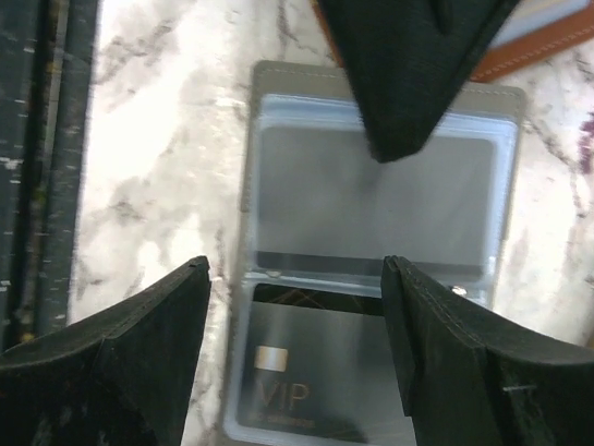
- the spot at <495, 24> distance to camera (inches): 3.5
- the spot at <525, 314> depth (from camera) (inches): 6.6
- the spot at <519, 207> depth from viewpoint (inches): 6.6
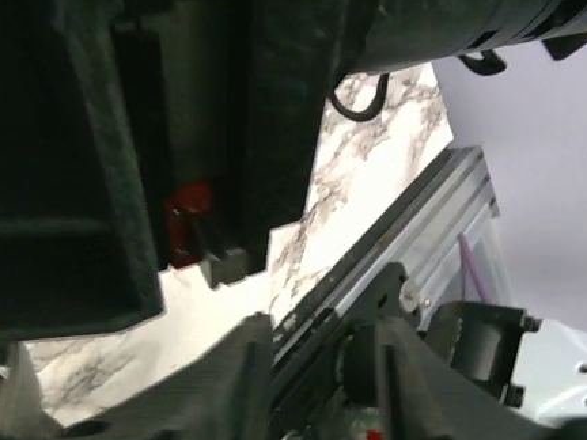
- the spot at <415, 363> distance to camera (inches): 4.0
- the spot at <583, 102> depth (from camera) (inches): 19.4
- the spot at <493, 185> depth from viewpoint (inches): 23.7
